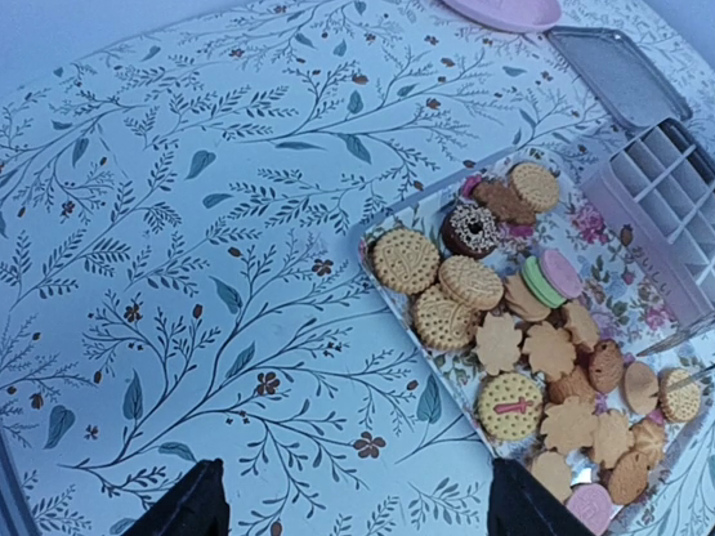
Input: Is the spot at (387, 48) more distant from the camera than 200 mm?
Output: Yep.
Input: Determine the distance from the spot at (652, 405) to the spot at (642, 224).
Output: 148 mm.
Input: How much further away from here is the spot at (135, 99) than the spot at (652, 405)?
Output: 63 mm.
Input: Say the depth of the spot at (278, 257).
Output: 308 mm.
